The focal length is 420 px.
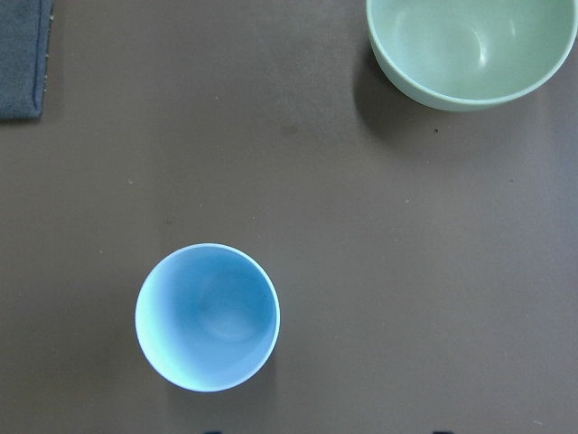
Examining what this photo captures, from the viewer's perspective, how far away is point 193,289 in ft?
0.96

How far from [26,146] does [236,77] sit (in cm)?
17.2

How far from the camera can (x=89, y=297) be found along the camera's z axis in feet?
1.01

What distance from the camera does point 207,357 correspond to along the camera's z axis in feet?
0.87

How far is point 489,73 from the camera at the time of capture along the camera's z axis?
1.009 feet

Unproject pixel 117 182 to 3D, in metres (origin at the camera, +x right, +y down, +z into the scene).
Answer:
(-0.131, -0.026, 0.319)

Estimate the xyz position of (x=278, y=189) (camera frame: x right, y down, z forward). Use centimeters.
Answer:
(-0.9, -2.0, 31.4)

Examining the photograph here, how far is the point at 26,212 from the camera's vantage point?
1.044 feet

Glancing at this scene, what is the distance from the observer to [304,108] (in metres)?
0.32

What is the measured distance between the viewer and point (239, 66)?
32.7 centimetres

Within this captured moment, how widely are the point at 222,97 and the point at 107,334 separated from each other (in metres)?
0.20

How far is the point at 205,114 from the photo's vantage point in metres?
0.32

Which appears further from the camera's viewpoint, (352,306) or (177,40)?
(177,40)

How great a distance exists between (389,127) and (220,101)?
0.431ft

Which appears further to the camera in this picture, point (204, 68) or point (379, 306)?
point (204, 68)

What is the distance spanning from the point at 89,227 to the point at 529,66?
1.093ft

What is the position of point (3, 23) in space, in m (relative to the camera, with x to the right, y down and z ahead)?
(-0.228, -0.152, 0.329)

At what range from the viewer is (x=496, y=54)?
309 millimetres

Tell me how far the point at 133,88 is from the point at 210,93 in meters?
0.06

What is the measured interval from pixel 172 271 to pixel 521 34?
288 mm
